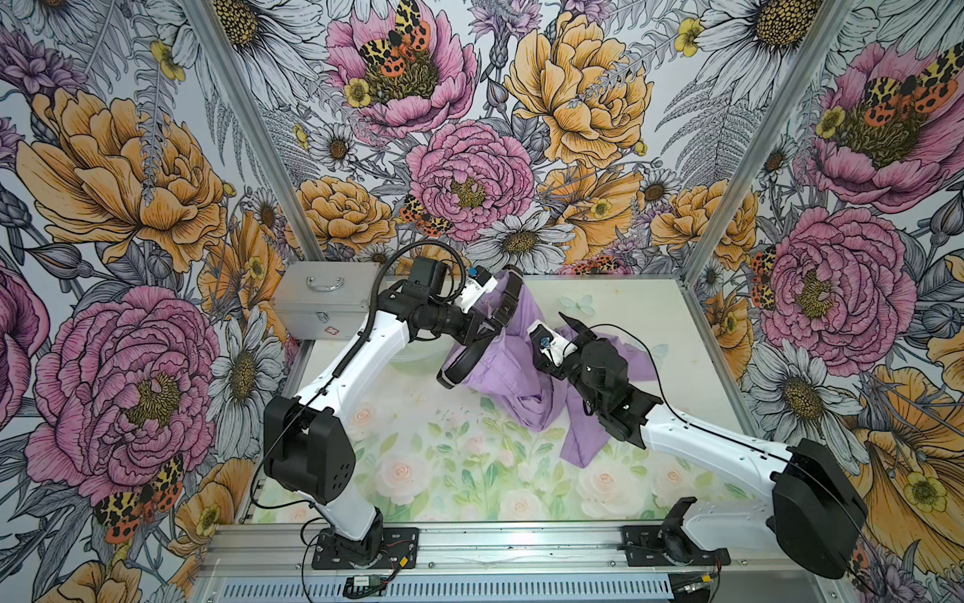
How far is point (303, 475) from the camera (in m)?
0.466
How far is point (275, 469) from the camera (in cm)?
47.4
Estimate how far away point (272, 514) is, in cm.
79.8
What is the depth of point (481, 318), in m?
0.710
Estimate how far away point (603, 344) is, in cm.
62.4
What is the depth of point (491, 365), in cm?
77.3
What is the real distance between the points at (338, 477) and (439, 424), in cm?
45.6
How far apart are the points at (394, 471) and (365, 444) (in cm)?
10.0
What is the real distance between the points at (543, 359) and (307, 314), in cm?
64.3
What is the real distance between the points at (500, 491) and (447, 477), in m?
0.121
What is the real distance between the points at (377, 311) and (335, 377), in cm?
13.1
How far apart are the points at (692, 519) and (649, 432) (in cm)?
19.9
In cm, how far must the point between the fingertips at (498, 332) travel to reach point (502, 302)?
6.5
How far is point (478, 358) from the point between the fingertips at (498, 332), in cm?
6.7
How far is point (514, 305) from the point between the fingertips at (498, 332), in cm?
7.5
